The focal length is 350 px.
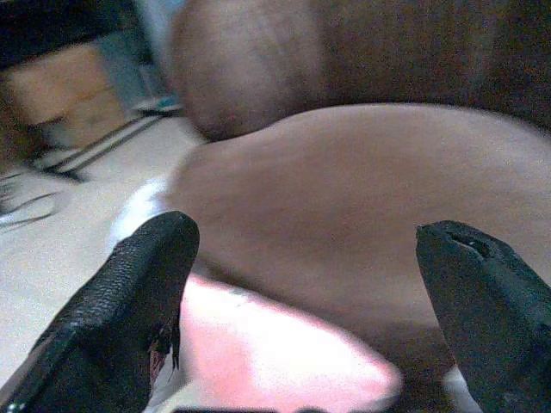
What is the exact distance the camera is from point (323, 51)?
0.74m

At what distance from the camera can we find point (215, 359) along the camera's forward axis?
0.38 metres

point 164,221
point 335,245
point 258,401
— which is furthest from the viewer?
point 335,245

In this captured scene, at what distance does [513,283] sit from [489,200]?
0.42 metres

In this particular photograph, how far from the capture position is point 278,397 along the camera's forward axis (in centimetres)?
32.4

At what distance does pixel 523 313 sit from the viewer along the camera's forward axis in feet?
0.20

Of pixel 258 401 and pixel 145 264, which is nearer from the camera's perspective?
pixel 145 264

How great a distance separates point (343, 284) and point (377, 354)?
3.91 inches

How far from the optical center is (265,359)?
1.134 feet

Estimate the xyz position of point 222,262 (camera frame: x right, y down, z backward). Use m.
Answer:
(-0.076, 0.075, -0.469)

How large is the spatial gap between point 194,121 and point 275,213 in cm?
33.7

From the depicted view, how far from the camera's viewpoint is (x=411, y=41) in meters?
0.67

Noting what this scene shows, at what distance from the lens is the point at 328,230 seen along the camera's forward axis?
43.3 cm

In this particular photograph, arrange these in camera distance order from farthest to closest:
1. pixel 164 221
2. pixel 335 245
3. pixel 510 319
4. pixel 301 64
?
pixel 301 64 > pixel 335 245 > pixel 164 221 > pixel 510 319

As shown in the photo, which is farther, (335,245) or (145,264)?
(335,245)

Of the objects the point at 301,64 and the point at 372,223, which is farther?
the point at 301,64

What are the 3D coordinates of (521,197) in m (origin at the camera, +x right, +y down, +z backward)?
(0.295, -0.011, -0.424)

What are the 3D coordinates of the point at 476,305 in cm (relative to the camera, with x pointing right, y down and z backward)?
(4.2, 2.1, -7.3)

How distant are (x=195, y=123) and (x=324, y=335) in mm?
503

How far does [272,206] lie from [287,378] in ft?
0.73

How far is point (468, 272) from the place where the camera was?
0.249 feet

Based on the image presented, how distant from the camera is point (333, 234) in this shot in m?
0.43
